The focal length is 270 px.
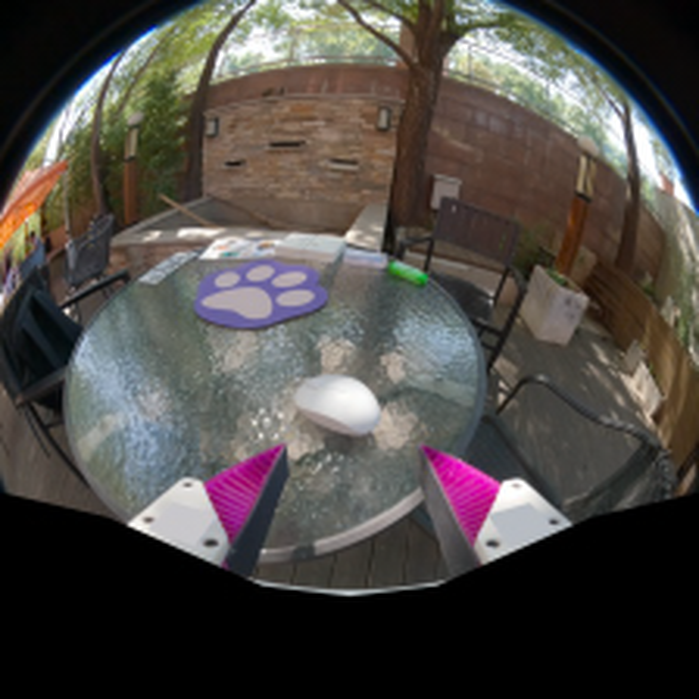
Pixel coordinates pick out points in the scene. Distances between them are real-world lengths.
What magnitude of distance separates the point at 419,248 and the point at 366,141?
1.495 metres

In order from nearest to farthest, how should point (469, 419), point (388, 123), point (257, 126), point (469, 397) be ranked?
point (469, 419)
point (469, 397)
point (388, 123)
point (257, 126)

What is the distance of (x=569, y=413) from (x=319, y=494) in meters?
1.859

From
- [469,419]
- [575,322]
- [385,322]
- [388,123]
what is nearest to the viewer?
[469,419]

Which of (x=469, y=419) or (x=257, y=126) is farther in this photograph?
(x=257, y=126)

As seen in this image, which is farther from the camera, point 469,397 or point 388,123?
point 388,123

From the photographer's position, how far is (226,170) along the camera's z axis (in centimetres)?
278.0

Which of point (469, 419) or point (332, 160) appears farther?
point (332, 160)

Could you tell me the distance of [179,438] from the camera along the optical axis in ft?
0.820

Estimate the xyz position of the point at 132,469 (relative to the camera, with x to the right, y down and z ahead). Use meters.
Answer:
(-0.241, 0.134, 0.202)

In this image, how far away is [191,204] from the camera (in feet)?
9.021

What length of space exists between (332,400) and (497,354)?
1.055m

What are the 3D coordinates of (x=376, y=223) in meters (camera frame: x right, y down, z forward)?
(0.213, -1.023, 2.059)

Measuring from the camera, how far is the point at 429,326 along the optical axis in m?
0.472

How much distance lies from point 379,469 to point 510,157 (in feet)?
12.694

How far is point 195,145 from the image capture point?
2.411 metres

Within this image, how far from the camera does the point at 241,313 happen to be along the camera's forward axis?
434mm

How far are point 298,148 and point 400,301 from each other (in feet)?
10.331

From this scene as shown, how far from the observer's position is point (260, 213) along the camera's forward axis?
3.157 meters

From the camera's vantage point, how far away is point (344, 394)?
0.939 ft

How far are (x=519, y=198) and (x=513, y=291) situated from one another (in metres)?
1.597

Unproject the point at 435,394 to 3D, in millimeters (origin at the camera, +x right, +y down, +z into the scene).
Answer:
(114, 61, 349)

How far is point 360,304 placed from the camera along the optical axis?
1.639 ft
